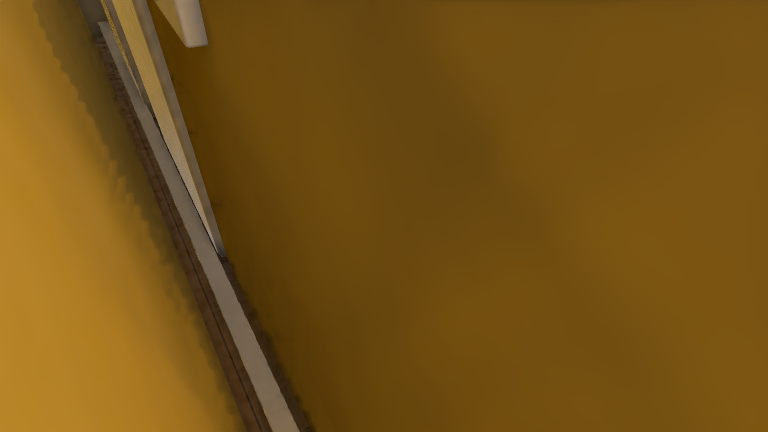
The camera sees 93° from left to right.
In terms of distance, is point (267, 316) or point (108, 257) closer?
point (108, 257)

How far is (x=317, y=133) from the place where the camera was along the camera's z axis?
30.7 centimetres

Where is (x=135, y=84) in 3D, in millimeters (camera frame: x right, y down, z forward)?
(-1587, -840, 2337)

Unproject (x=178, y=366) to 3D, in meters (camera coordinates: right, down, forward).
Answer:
(-0.241, 0.176, 0.429)

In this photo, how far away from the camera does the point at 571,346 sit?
0.158 m

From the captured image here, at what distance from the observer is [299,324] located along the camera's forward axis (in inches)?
27.81

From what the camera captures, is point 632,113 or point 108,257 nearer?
point 632,113

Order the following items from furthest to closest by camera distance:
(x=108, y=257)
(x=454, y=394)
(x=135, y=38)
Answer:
(x=135, y=38), (x=108, y=257), (x=454, y=394)

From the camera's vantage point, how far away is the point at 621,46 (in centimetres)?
10.4

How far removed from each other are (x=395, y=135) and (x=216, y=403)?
67.3 cm

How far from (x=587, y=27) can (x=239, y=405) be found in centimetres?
149.3

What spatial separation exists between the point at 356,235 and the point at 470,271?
136 millimetres

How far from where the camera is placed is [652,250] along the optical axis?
4.59 inches

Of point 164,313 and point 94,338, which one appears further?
point 164,313

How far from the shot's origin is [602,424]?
15.9cm

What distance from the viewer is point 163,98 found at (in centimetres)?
113.7

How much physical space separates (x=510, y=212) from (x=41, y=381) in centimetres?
19.0

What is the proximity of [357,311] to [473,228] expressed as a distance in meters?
0.233

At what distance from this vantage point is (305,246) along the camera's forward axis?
467 millimetres

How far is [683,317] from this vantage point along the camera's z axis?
0.116 m

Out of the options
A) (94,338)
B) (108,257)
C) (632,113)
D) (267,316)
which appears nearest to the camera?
(632,113)

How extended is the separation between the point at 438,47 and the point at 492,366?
0.175m

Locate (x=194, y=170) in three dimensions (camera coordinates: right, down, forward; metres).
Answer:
(-0.670, -0.161, 1.293)
